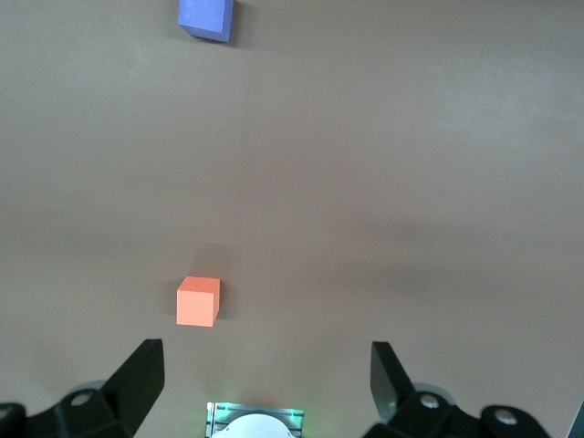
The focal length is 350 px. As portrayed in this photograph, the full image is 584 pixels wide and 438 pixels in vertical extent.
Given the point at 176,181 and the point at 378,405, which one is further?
the point at 176,181

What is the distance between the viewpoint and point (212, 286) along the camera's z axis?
1.998ft

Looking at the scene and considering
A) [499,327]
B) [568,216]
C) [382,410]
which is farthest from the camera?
[499,327]

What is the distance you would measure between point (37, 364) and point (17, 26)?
0.59 metres

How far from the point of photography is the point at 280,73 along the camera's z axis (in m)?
0.55

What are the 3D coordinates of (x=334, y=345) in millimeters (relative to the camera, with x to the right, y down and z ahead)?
(77, 239, 675)

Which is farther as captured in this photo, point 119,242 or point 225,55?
point 119,242

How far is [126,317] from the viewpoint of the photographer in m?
0.65

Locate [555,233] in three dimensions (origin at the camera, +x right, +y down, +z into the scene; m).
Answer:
(0.469, 0.023, 0.629)

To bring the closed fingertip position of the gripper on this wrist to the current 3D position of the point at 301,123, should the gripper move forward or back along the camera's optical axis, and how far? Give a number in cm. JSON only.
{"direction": "forward", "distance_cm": 40.4}

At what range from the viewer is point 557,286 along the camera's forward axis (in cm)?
65.6

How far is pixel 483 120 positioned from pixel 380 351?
1.837ft

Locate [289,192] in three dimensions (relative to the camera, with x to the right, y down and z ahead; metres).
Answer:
(-0.008, -0.048, 0.596)

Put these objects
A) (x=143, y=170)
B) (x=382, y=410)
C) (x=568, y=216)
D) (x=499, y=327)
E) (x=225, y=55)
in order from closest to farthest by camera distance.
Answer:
(x=382, y=410) → (x=225, y=55) → (x=143, y=170) → (x=568, y=216) → (x=499, y=327)

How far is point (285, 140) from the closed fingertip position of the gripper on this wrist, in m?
0.45

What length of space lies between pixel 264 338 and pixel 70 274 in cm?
36.7

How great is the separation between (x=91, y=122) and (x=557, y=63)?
2.443 ft

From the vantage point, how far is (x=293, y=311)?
655 mm

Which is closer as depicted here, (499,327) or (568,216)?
(568,216)

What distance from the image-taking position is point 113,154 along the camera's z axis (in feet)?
1.88

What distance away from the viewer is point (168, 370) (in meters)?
0.68

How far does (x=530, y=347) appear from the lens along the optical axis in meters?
0.69

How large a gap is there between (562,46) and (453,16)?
0.595 ft

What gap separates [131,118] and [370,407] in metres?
0.70

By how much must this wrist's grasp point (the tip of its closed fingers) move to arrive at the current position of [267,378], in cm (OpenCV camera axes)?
(-4.1, 25.0, 52.7)

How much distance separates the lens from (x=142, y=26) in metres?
0.52

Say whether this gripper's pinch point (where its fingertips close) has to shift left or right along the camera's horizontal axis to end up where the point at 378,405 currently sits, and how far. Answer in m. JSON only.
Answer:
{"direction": "right", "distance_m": 0.043}
